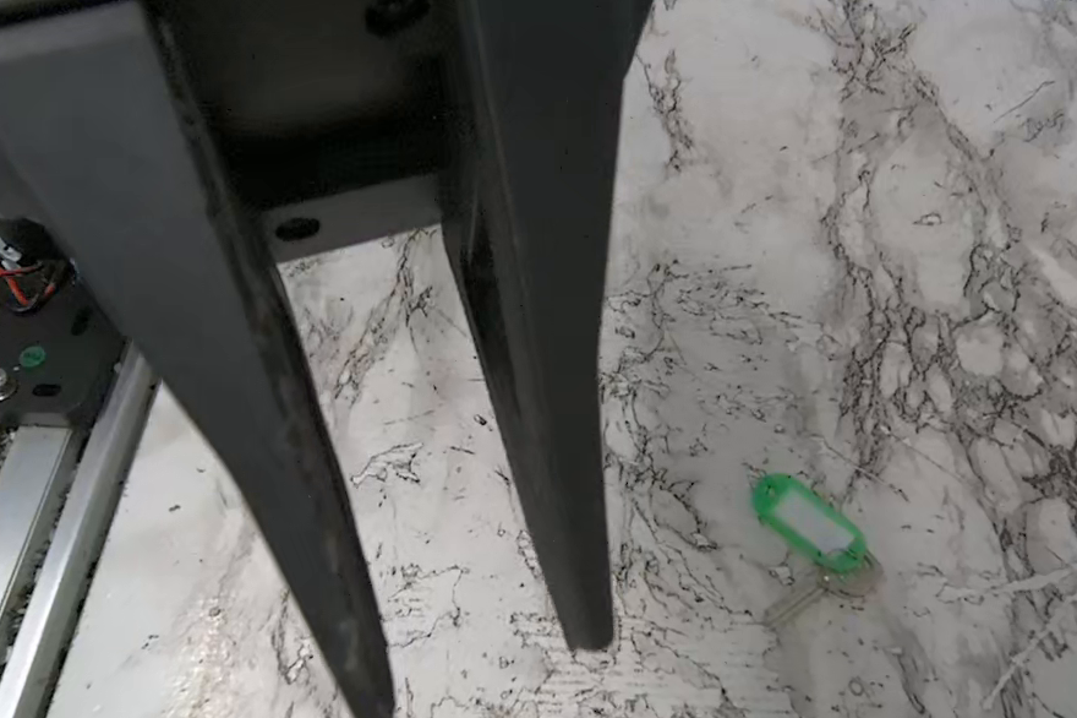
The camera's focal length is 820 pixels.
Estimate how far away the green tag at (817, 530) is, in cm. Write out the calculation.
Real size ≈ 5.0 cm
Opposite edges: (757, 481), (860, 566)
Apparent size = √((860 - 757)² + (566 - 481)²) = 134 px
Depth = focal length × real size / apparent size = 820 × 5.0 / 134 = 30.6 cm
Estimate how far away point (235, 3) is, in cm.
9.0
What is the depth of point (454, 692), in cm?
28.9
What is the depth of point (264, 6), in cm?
9.1
